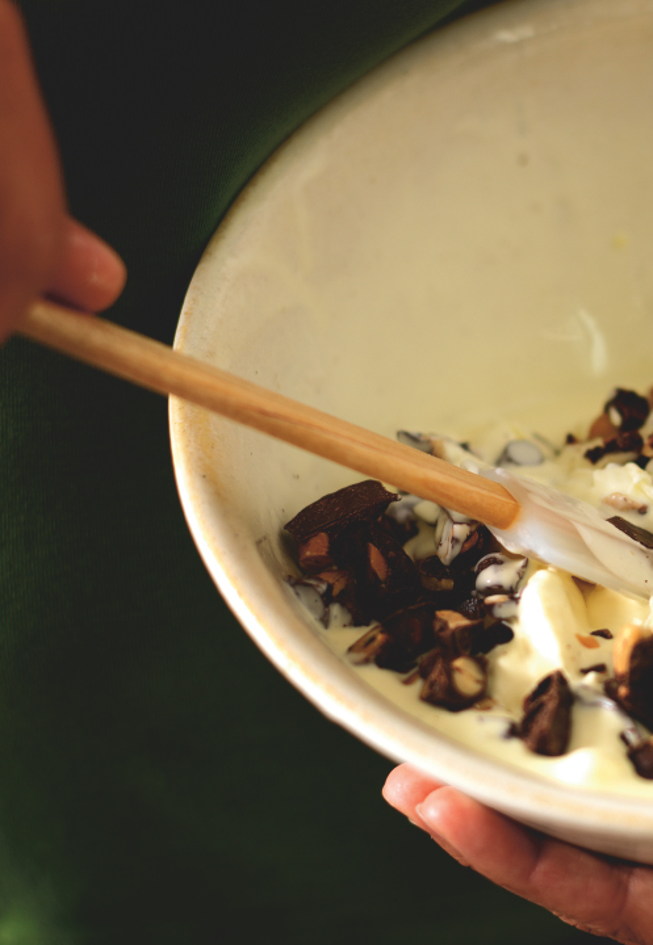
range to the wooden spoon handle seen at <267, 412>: 13.0 inches
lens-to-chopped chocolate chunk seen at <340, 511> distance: 15.5 inches
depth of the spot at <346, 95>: 17.1 inches
